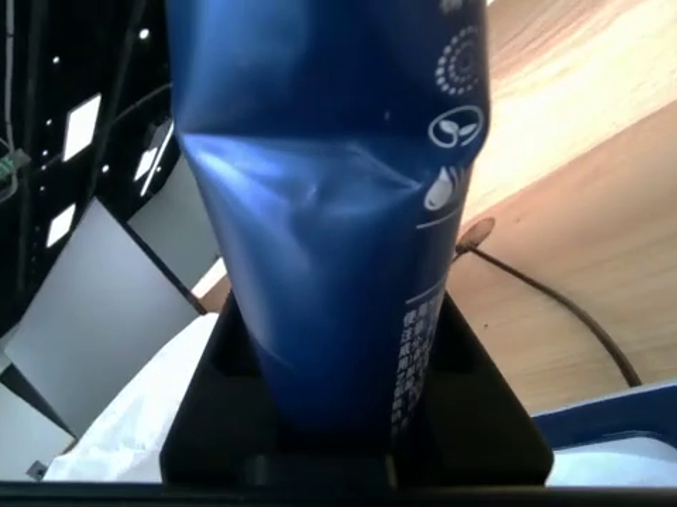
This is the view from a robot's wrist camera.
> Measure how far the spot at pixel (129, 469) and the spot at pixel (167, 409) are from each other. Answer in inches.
2.0 in
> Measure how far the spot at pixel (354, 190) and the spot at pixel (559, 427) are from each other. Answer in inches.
5.7 in
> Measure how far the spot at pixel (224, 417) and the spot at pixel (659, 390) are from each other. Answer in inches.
5.1 in
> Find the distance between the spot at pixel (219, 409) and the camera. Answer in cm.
7.4 cm
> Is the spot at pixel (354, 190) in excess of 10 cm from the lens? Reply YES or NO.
NO
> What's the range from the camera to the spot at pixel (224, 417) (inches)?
2.9 in
